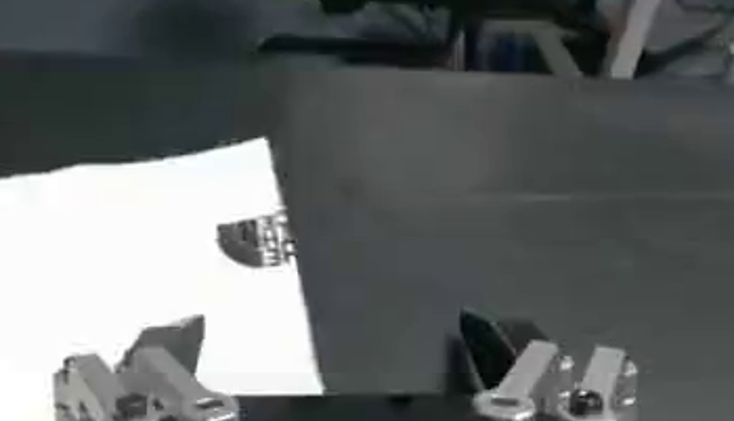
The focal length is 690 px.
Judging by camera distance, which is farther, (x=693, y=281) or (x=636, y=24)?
(x=636, y=24)

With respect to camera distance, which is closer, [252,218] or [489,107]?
[252,218]

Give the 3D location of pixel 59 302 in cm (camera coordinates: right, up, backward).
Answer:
(-10.6, -3.2, -22.9)

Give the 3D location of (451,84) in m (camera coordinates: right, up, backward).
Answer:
(0.042, 0.064, -0.348)

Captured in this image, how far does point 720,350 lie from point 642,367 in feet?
0.093

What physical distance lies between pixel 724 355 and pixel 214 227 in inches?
7.12

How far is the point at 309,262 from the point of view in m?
0.252

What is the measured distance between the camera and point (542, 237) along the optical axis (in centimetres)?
27.0

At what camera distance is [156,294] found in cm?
23.5

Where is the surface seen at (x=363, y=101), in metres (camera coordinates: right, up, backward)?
(-0.002, 0.053, -0.332)

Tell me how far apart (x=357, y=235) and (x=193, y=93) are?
0.409 ft

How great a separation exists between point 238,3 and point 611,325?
2.206 m

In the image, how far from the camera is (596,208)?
0.284 metres

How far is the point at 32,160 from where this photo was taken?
11.16 inches

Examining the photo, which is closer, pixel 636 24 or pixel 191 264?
pixel 191 264

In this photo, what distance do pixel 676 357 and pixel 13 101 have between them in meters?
0.300

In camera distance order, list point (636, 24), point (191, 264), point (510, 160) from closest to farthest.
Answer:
point (191, 264)
point (510, 160)
point (636, 24)

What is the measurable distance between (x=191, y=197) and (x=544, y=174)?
0.486ft

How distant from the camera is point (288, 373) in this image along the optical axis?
0.217 metres

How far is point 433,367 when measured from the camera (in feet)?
0.732

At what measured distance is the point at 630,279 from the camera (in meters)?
0.257

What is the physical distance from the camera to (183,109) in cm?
31.9

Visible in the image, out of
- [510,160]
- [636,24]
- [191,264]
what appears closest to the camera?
[191,264]
